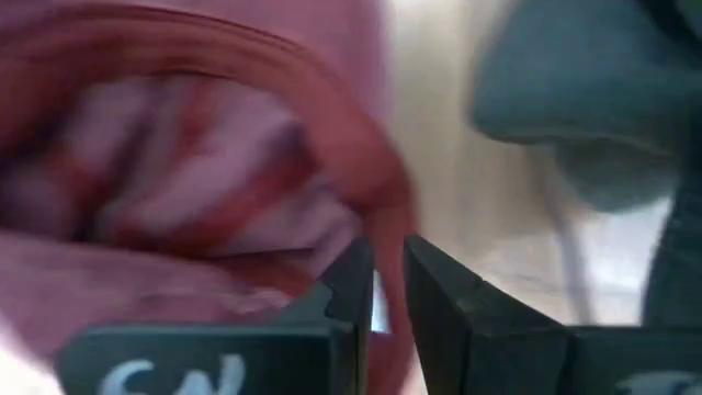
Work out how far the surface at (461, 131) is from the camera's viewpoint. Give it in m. 0.200 m
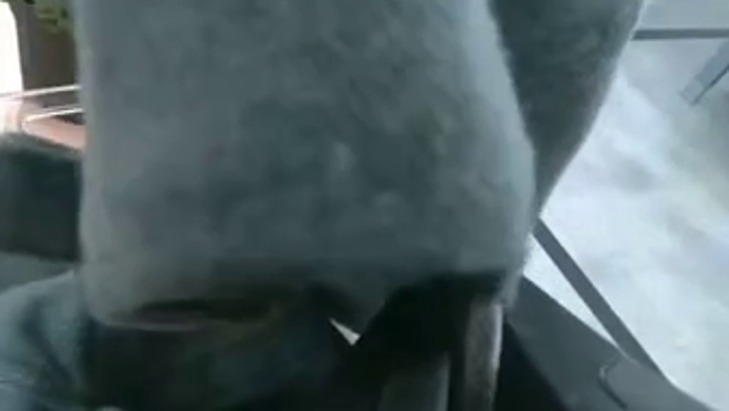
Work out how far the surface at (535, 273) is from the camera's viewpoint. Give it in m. 1.810 m
